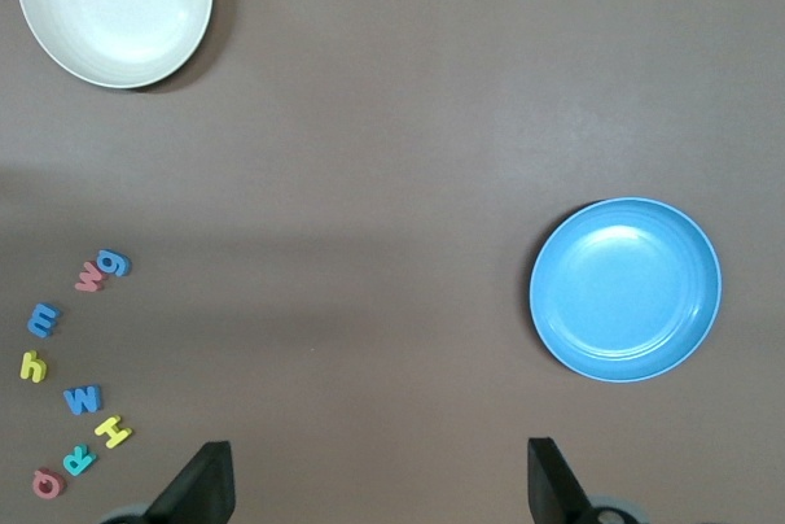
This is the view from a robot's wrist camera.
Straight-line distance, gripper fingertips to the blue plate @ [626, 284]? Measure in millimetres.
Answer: 443 millimetres.
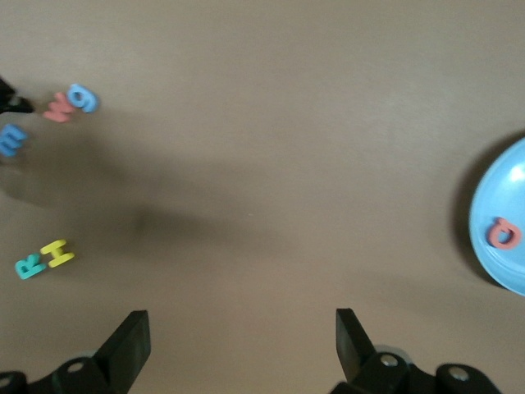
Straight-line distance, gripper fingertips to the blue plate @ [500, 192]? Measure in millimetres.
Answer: 345 millimetres.
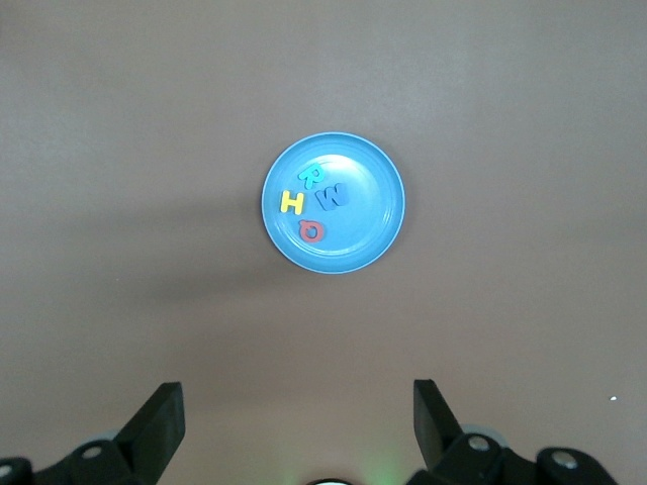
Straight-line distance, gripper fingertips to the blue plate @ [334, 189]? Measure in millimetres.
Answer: 409 millimetres.
